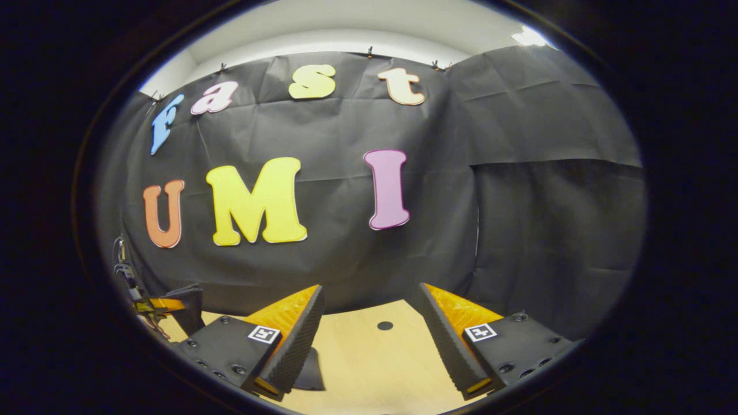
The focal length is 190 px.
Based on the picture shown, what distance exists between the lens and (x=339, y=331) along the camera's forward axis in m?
0.538

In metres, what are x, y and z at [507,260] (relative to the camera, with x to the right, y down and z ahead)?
(0.580, 0.233, 0.597)

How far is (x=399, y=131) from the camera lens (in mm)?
694

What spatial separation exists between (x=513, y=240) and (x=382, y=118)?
0.806 m

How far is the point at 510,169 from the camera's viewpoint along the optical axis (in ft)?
1.897

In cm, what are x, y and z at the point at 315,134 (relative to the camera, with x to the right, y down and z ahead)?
(-21.5, -34.8, 65.0)

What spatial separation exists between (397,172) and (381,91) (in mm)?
507

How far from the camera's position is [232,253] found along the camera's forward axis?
0.534 m

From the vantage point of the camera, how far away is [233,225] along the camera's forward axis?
0.549 meters

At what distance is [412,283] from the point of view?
0.737 meters

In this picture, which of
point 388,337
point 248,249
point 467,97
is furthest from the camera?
point 467,97

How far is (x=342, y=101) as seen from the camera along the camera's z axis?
0.693 metres

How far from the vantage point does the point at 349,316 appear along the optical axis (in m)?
0.634

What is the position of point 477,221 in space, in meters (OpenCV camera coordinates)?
(0.494, 0.050, 0.746)

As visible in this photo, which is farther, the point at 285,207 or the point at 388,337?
the point at 285,207

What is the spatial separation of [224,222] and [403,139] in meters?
0.795

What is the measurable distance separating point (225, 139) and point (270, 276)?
654 mm

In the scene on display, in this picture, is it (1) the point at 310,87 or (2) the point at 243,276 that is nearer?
(2) the point at 243,276

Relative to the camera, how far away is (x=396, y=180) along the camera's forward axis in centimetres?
66.7

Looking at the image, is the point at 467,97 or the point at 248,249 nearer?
the point at 248,249

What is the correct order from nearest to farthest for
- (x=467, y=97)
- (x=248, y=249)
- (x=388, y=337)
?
(x=388, y=337)
(x=248, y=249)
(x=467, y=97)

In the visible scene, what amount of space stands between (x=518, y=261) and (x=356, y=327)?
703mm

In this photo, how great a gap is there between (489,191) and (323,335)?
936 mm
